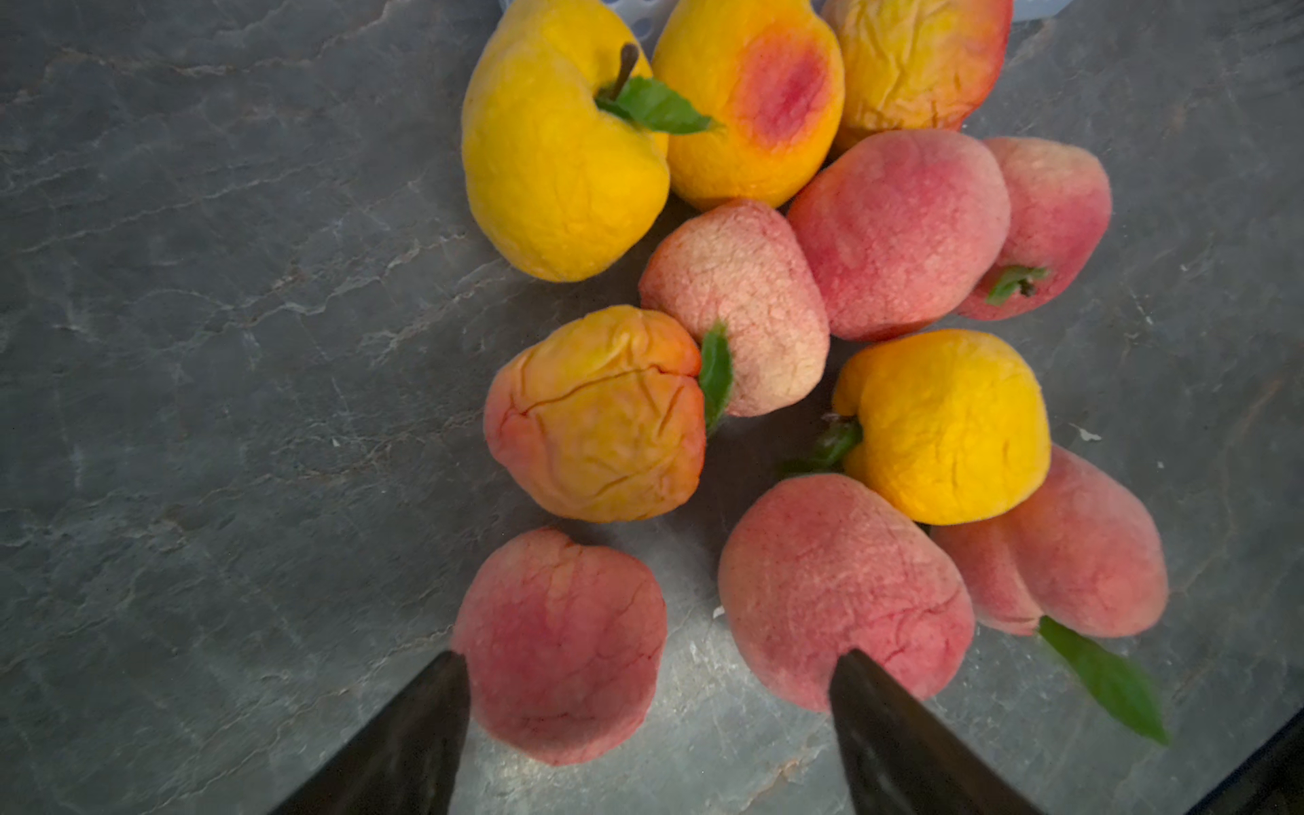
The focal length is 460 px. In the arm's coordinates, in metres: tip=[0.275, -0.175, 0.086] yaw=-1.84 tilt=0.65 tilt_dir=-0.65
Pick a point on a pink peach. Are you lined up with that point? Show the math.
Pink peach: at (560, 646)
Spot straight below the gripper: (619, 626)
Gap right in the picture ≈ -0.015 m
Gap up in the picture ≈ -0.002 m
Picture right, in the arm's axes = (cos(yaw), sin(yaw)) = (cos(-1.84), sin(-1.84)) = (-0.266, -0.964)
Picture up, in the arm's axes = (-sin(yaw), cos(yaw)) = (0.964, -0.266)
Move = gap right × picture right + gap up × picture up = -0.015 × (-0.266, -0.964) + (-0.002) × (0.964, -0.266) = (0.002, 0.015) m
Goal = tip + move = (0.275, -0.175) + (0.002, 0.015) = (0.277, -0.160) m
Length of the move = √(0.002² + 0.015²) = 0.015 m
Lined up (within 0.02 m)? 0.015 < 0.02, so yes
